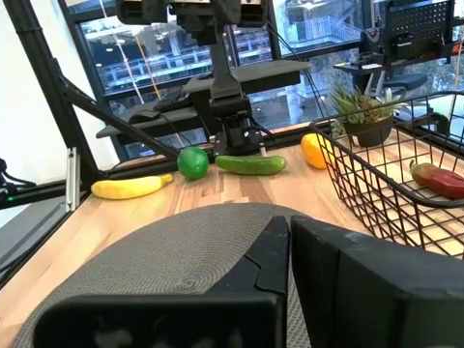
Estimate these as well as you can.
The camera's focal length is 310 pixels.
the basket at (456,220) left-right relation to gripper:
right
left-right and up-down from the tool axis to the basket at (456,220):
right: 23 cm, then down: 13 cm
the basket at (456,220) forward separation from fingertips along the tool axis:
24 cm
